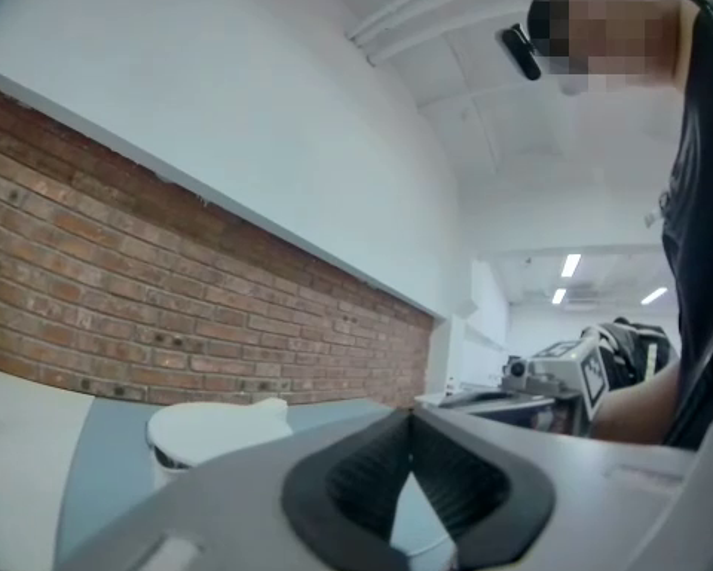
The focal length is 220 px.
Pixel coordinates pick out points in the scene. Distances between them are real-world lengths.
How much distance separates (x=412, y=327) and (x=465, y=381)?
1946mm

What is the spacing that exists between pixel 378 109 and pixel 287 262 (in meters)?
1.119

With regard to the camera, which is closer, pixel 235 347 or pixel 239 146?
pixel 239 146

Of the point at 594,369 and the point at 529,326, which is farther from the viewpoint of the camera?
the point at 529,326

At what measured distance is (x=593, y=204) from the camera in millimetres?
1296

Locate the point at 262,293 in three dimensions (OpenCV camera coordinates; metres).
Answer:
(-0.365, 0.029, 0.855)

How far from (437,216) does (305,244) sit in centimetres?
135.4

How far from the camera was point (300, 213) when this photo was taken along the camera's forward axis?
0.842 metres

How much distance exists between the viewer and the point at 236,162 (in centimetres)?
65.4

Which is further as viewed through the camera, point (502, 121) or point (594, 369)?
point (502, 121)

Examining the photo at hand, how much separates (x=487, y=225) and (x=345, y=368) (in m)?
1.904

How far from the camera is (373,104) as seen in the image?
3.880 feet

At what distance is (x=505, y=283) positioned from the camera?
447.1 centimetres

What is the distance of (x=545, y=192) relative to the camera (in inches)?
64.27

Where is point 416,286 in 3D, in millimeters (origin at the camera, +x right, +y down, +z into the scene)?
(409, 3, 1489)

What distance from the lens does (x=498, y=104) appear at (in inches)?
55.41

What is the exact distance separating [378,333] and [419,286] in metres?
0.457

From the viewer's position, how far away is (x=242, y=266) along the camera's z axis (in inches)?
31.67

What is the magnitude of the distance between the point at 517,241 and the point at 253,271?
208.8 cm

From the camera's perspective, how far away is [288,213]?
0.804 meters

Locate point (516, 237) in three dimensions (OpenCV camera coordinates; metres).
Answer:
(1.463, -0.475, 1.742)

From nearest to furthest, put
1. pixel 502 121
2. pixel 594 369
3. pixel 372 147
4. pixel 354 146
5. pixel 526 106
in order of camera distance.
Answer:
pixel 594 369
pixel 354 146
pixel 372 147
pixel 526 106
pixel 502 121

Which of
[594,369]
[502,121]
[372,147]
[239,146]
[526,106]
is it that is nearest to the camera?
[594,369]
